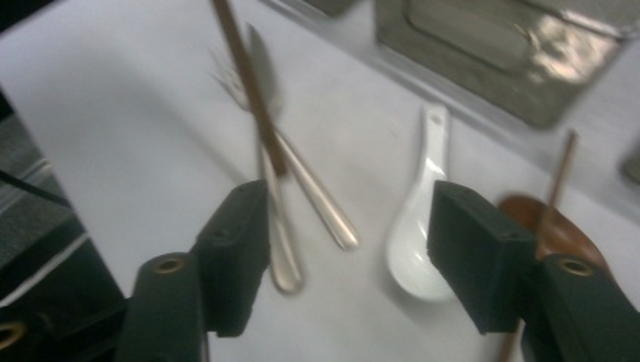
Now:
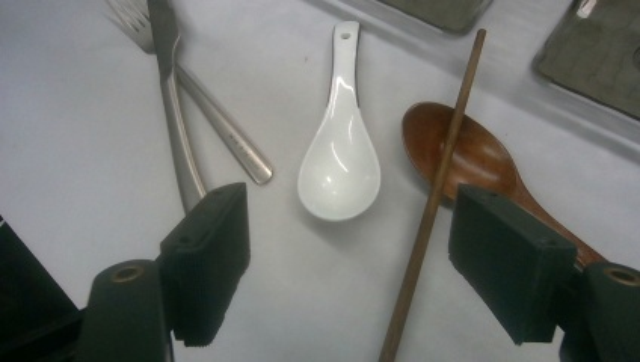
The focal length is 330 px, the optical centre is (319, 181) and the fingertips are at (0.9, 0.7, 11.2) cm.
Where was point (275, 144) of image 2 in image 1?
[361, 211]
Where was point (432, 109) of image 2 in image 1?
[523, 201]
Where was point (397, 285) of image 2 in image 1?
out of view
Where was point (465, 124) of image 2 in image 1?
[557, 219]
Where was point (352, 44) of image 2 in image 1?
[442, 128]
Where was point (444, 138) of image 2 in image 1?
[534, 229]
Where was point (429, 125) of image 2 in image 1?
[519, 216]
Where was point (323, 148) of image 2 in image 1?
[411, 223]
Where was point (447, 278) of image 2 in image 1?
out of view
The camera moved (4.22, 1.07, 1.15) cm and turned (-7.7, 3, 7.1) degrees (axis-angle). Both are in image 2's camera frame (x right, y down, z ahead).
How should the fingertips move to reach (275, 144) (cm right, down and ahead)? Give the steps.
In image 1: (361, 211)
Lens distortion: small
With the camera's turn undone = (361, 211) rotated by (7.7, -3, -7.1) degrees = (344, 162)
Disparity in x = 344 - 275 = 69 px
Pixels from centre = 344 - 319 = 25 px
Depth = (focal length * move right - pixels from centre * move ahead) / disparity = (330 * 4.22 - 25 * 1.15) / 69 = (1392.6 - 28.75) / 69 = 1363.85 / 69 = 19.8 cm
Right of the camera = (x - centre x) * depth / focal length = (275 - 319) * 19.8 / 330 = -2.6 cm
Down from the camera = (y - centre y) * depth / focal length = (144 - 181) * 19.8 / 330 = -2.2 cm
Offset = (right, down, depth) - fingertips = (-2.6, -2.2, 19.8) - (0.9, 0.7, 11.2) = (-3.5, -2.9, 8.6) cm
Between the fingers? no
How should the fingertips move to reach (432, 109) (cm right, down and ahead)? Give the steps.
In image 1: (523, 201)
Lens distortion: small
With the camera's turn undone = (523, 201) rotated by (7.7, -3, -7.1) degrees = (499, 133)
Disparity in x = 499 - 432 = 67 px
Pixels from centre = 499 - 319 = 180 px
Depth = (focal length * move right - pixels from centre * move ahead) / disparity = (330 * 4.22 - 180 * 1.15) / 67 = (1392.6 - 207) / 67 = 1185.6 / 67 = 17.7 cm
Right of the camera = (x - centre x) * depth / focal length = (432 - 319) * 17.7 / 330 = 6.1 cm
Down from the camera = (y - centre y) * depth / focal length = (109 - 181) * 17.7 / 330 = -3.9 cm
Offset = (right, down, depth) - fingertips = (6.1, -3.9, 17.7) - (0.9, 0.7, 11.2) = (5.2, -4.6, 6.5) cm
Between the fingers? no
